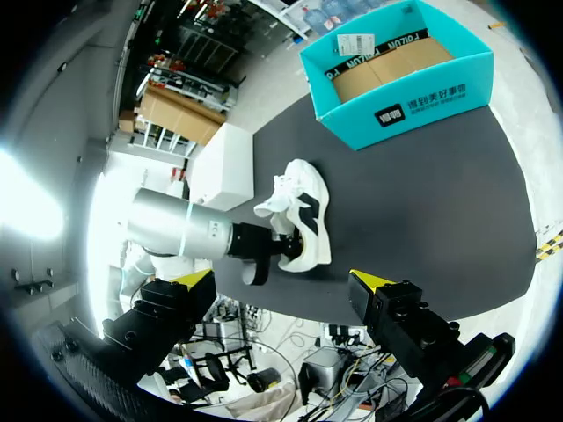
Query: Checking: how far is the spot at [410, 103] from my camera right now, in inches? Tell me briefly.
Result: Its depth is about 9.4 inches.
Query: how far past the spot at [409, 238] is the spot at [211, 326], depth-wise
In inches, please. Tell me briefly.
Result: By about 52.6 inches.
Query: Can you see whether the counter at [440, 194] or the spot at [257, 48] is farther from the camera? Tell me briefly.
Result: The spot at [257, 48] lies farther out.
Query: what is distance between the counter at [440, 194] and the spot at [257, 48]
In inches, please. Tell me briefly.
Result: I get 147.6 inches.
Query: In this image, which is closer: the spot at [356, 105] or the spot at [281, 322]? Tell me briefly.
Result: That would be the spot at [356, 105].
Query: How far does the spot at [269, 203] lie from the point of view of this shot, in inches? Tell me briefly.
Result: 15.4 inches, roughly.
